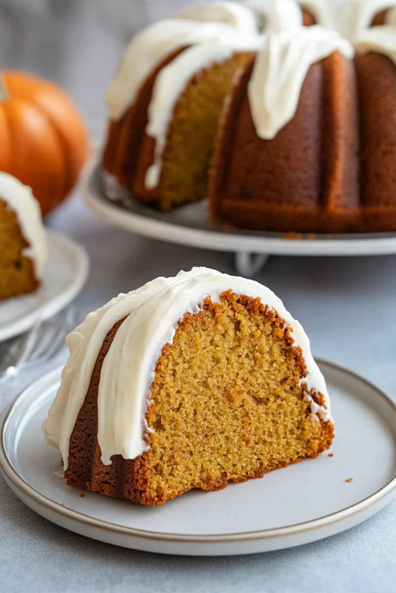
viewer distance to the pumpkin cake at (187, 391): 0.426 m
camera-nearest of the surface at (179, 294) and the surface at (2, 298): the surface at (179, 294)
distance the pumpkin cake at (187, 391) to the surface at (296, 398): 0.045 m
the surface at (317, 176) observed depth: 0.574 m
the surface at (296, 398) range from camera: 0.445 m
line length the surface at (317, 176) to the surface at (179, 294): 0.175 m
